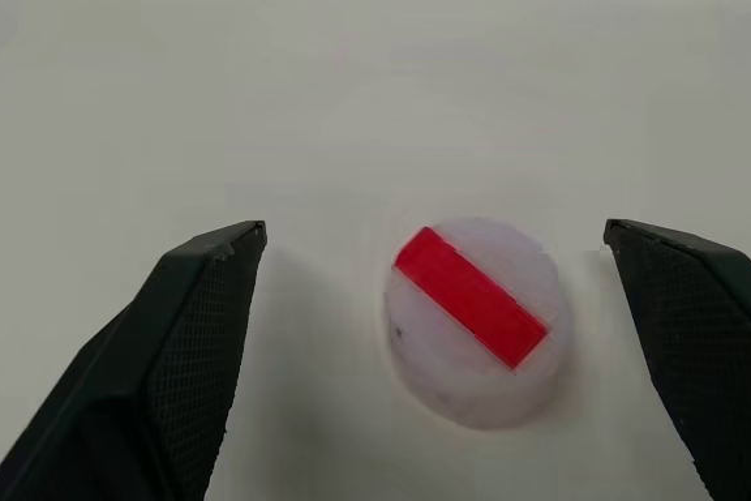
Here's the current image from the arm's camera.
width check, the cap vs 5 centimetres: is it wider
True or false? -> false
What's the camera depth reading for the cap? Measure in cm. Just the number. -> 9.0
